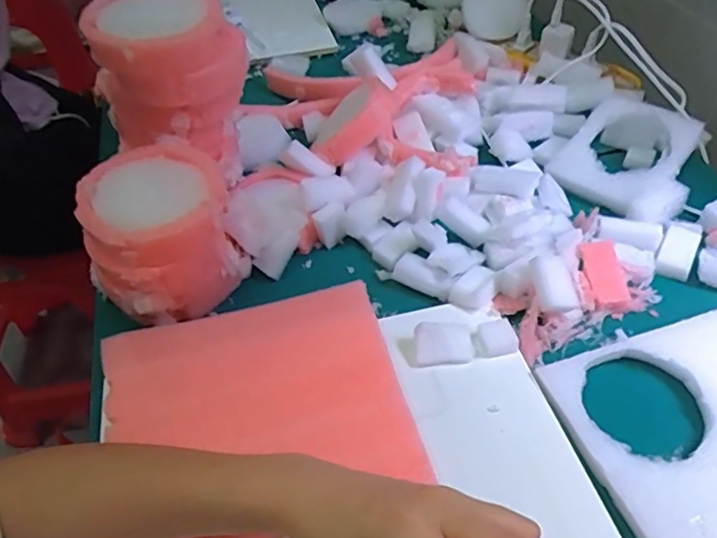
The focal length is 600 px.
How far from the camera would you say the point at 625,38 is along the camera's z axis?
64.1cm

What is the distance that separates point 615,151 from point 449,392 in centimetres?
35.0

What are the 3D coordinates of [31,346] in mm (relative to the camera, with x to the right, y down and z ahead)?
(-827, 195, 1517)

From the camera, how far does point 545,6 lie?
681 millimetres

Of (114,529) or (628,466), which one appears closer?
(114,529)

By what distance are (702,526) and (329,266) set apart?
0.325m

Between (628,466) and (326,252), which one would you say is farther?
(326,252)

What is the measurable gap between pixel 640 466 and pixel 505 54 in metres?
0.513

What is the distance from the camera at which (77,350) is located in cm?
153.2

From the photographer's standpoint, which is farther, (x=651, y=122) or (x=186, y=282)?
(x=651, y=122)

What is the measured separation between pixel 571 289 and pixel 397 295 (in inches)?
5.31

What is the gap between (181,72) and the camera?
1.414 ft

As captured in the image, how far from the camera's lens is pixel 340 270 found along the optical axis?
0.523 metres

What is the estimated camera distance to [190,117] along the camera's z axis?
1.525 feet

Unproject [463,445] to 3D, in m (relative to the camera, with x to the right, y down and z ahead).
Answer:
(0.069, 0.115, 0.391)

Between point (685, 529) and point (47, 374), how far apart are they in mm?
1571

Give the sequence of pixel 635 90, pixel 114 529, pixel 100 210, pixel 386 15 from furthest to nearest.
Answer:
pixel 386 15
pixel 635 90
pixel 100 210
pixel 114 529

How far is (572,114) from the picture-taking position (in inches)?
25.15

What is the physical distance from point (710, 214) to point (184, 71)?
0.449 m

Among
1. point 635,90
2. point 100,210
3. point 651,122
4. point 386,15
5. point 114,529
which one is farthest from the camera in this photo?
point 386,15

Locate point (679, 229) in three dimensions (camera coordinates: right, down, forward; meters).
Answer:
(0.279, -0.034, 0.519)

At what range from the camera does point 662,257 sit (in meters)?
0.499

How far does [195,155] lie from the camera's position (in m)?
0.472
